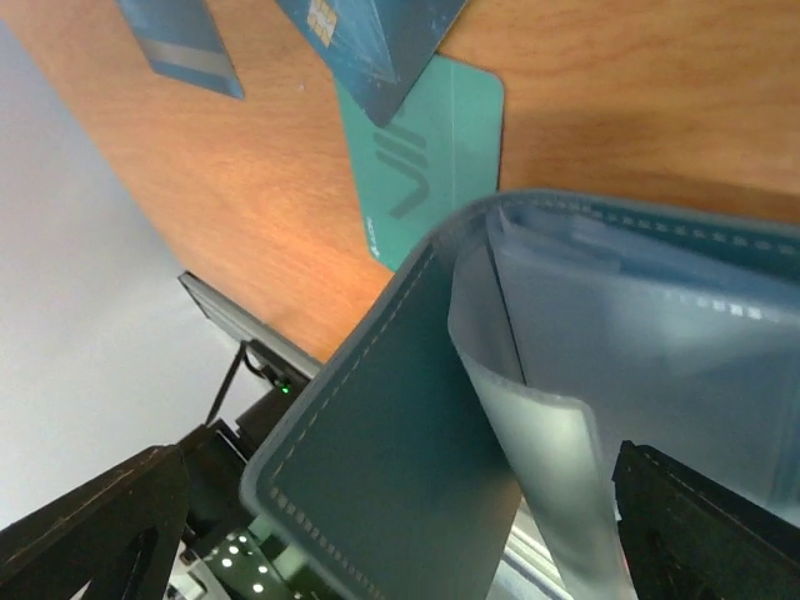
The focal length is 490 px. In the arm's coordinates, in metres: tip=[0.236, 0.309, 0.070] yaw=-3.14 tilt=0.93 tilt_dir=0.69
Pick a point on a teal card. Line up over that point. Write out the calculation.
Teal card: pixel (420, 168)
Where the gripper would land: (572, 298)
Error right in the image ≈ -0.049 m
Error up in the image ≈ 0.010 m
Image right, in the arm's axes = (cos(yaw), sin(yaw)) = (cos(-3.14), sin(-3.14)) = (-1.000, -0.002)
Image up, in the arm's axes = (-sin(yaw), cos(yaw)) = (0.002, -1.000)
Move = error right · image right + error up · image up = -0.049 · (-1.000, -0.002) + 0.010 · (0.002, -1.000) = (0.049, -0.010) m
New position = tip + move = (0.236, 0.309) + (0.049, -0.010) = (0.285, 0.299) m
Distance to move = √(0.049² + (-0.010)²) = 0.050 m
Lined up already (within 0.02 m)? 0.050 ≥ 0.02, so no
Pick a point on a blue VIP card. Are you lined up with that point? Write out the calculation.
Blue VIP card: pixel (376, 44)
Where the gripper would land: (572, 298)
Error right in the image ≈ -0.062 m
Error up in the image ≈ 0.038 m
Image right, in the arm's axes = (cos(yaw), sin(yaw)) = (cos(-3.14), sin(-3.14)) = (-1.000, -0.002)
Image up, in the arm's axes = (-sin(yaw), cos(yaw)) = (0.002, -1.000)
Move = error right · image right + error up · image up = -0.062 · (-1.000, -0.002) + 0.038 · (0.002, -1.000) = (0.062, -0.038) m
New position = tip + move = (0.236, 0.309) + (0.062, -0.038) = (0.298, 0.271) m
Distance to move = √(0.062² + (-0.038)²) = 0.073 m
Lined up (within 0.02 m)? 0.073 ≥ 0.02, so no
